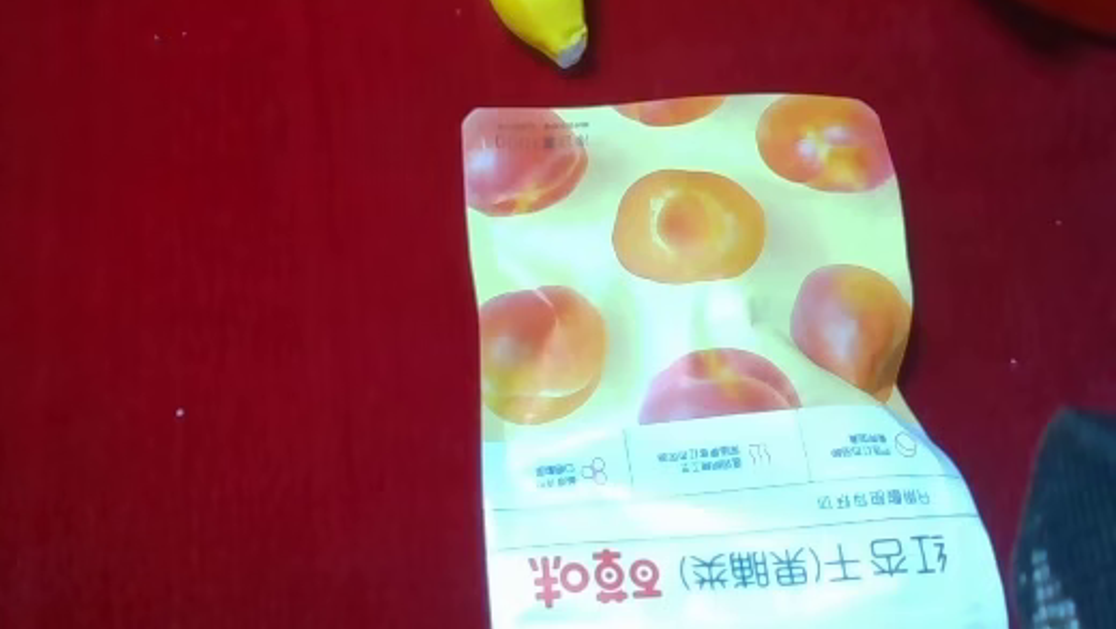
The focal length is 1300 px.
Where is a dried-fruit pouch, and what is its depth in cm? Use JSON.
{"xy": [726, 516], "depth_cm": 35.0}
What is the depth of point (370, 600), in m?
0.352
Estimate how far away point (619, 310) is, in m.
0.380
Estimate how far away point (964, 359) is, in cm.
39.5
